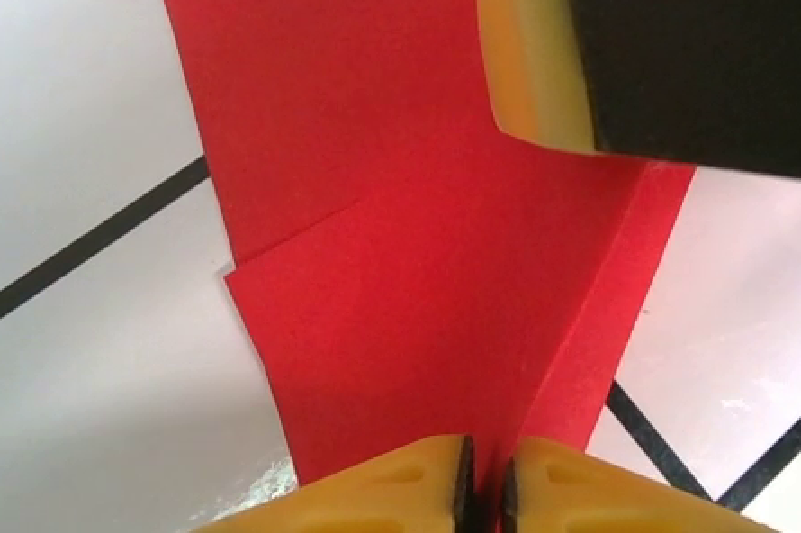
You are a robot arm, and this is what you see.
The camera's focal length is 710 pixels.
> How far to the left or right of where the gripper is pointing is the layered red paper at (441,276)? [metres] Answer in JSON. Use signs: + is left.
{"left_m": 0.008}
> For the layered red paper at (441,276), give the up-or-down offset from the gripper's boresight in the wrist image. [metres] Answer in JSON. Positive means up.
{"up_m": 0.008}
